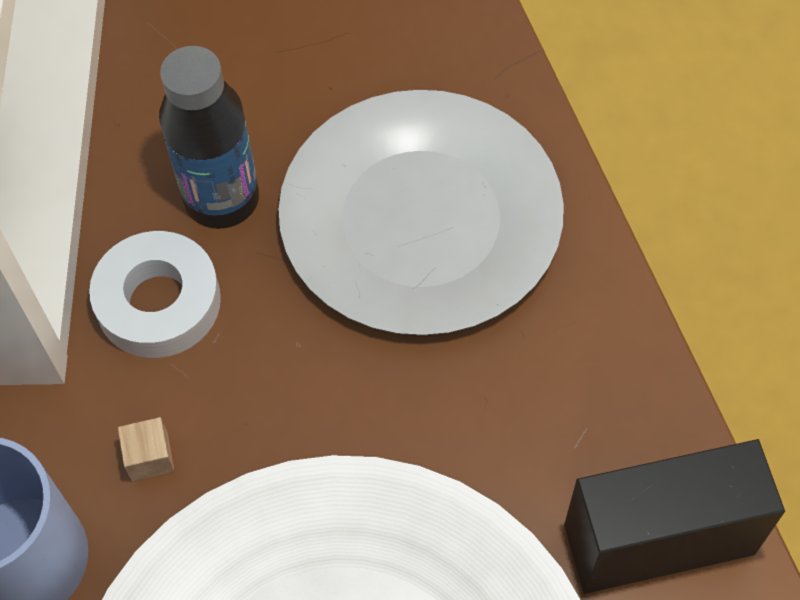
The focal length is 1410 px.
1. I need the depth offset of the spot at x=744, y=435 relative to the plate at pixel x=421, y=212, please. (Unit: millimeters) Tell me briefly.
About 717 mm further away.
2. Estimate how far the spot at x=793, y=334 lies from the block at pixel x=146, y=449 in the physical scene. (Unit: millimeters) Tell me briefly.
Around 1024 mm, point to point.
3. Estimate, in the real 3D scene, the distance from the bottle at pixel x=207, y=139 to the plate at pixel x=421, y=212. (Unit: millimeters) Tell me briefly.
That's roughly 137 mm.
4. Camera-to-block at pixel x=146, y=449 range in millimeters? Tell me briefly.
I'd estimate 712 mm.
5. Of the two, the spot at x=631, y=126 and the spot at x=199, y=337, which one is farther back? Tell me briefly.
It's the spot at x=631, y=126.
